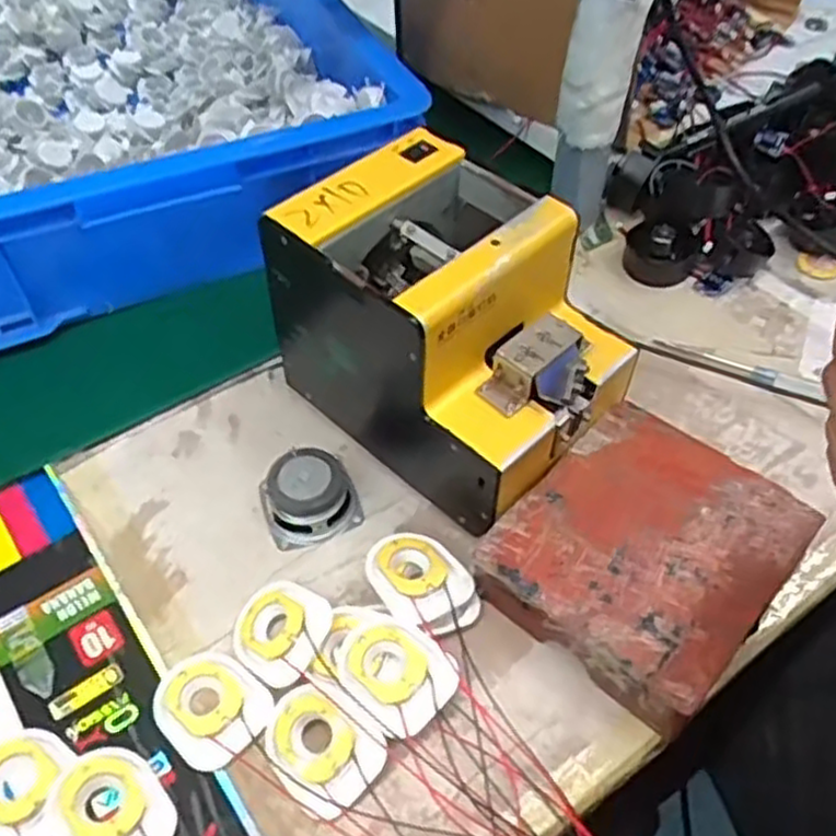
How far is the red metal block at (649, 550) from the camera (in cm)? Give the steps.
Edges: (519, 498), (730, 662)
Real size ≈ 14.6 cm
Size in pixels = √((730 - 519)² + (662 - 498)²) = 267 px
Focal length ≈ 800 px
Distance from the camera = focal length · real size / size in pixels = 800 · 14.6 / 267 = 43.7 cm
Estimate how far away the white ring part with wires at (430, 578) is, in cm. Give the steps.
Edges: (381, 539), (469, 627)
Real size ≈ 6.8 cm
Size in pixels = √((469 - 381)² + (627 - 539)²) = 124 px
Distance from the camera = focal length · real size / size in pixels = 800 · 6.8 / 124 = 43.9 cm
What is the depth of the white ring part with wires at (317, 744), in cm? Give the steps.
Edges: (275, 706), (378, 776)
Real size ≈ 6.0 cm
Size in pixels = √((378 - 275)² + (776 - 706)²) = 125 px
Distance from the camera = focal length · real size / size in pixels = 800 · 6.0 / 125 = 38.4 cm
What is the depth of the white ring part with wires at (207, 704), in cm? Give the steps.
Edges: (172, 747), (248, 671)
Real size ≈ 5.4 cm
Size in pixels = √((248 - 172)² + (747 - 671)²) = 107 px
Distance from the camera = focal length · real size / size in pixels = 800 · 5.4 / 107 = 40.4 cm
